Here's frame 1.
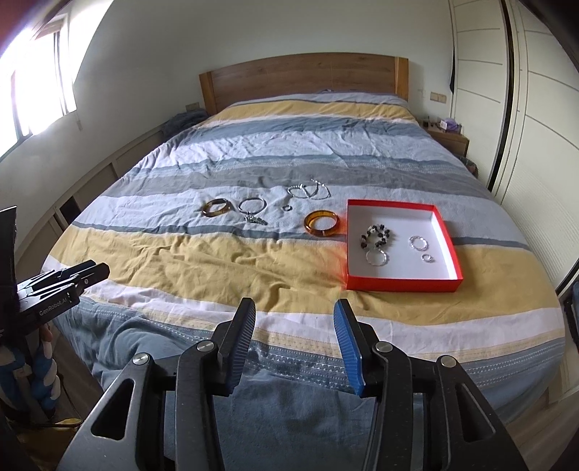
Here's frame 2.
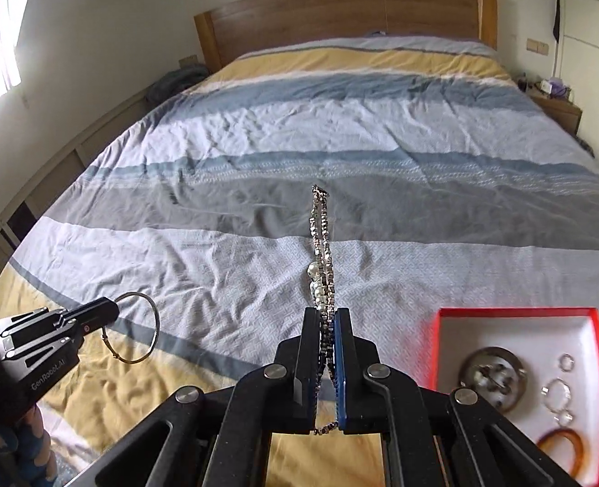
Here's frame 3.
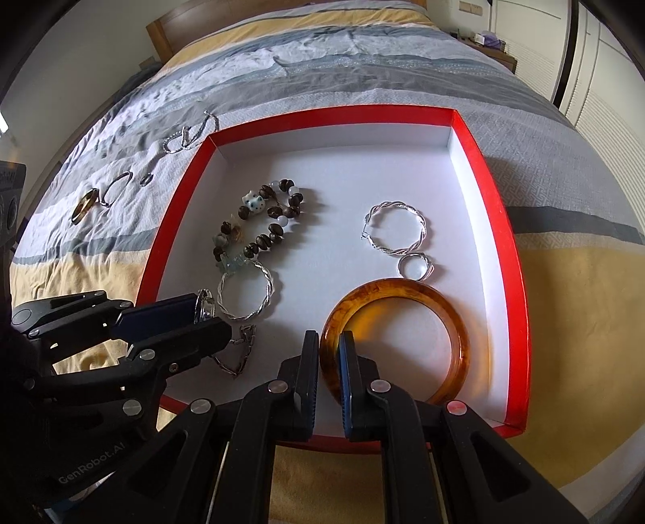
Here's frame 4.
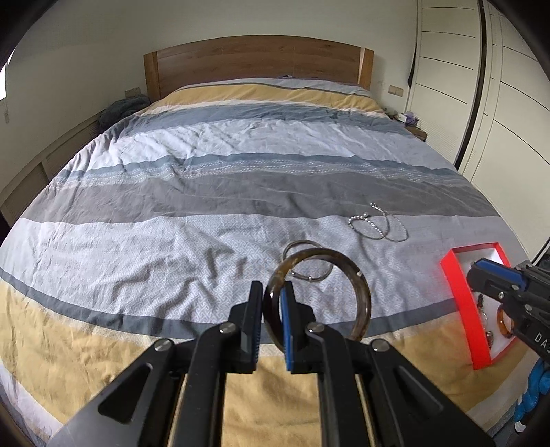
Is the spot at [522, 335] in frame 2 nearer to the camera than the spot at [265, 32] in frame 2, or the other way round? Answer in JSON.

{"estimate": "spot at [522, 335] in frame 2"}

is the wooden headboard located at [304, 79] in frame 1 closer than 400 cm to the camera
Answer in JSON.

{"estimate": true}

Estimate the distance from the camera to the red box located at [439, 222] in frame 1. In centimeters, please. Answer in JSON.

{"estimate_cm": 39.8}

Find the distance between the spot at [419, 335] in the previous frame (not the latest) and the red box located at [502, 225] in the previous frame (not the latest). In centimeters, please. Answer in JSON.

{"estimate_cm": 7.3}

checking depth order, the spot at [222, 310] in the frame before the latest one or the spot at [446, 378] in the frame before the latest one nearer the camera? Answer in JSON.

{"estimate": "spot at [446, 378] in the frame before the latest one"}

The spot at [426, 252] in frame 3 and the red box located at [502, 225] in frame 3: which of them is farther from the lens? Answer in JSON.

{"estimate": "spot at [426, 252] in frame 3"}

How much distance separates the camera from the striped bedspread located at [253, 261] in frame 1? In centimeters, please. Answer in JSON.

{"estimate_cm": 41.6}

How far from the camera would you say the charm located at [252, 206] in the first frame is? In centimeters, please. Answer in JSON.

{"estimate_cm": 55.2}

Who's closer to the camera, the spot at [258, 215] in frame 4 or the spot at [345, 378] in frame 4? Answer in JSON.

{"estimate": "spot at [345, 378] in frame 4"}

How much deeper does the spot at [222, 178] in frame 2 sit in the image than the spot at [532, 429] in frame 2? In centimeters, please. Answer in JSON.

{"estimate_cm": 40.0}

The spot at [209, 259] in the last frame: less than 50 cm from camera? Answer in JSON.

{"estimate": true}

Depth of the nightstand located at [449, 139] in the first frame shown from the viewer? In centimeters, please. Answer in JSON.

{"estimate_cm": 132.5}

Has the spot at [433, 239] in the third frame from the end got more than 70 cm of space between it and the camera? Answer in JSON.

{"estimate": false}

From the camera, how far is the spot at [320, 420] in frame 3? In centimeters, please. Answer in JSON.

{"estimate_cm": 11.1}

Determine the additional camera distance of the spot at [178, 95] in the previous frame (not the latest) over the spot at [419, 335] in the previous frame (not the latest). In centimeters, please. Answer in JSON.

{"estimate_cm": 31.1}

